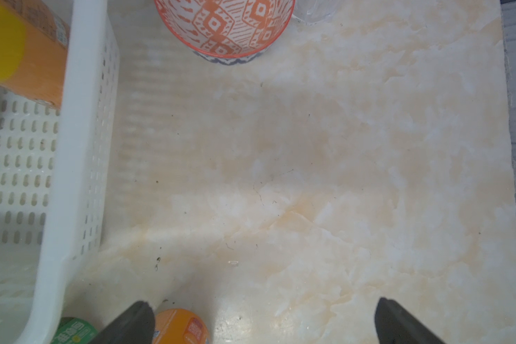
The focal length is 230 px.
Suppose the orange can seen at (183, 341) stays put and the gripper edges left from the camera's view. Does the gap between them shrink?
Yes
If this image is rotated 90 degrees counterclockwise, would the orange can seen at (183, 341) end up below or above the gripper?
Below
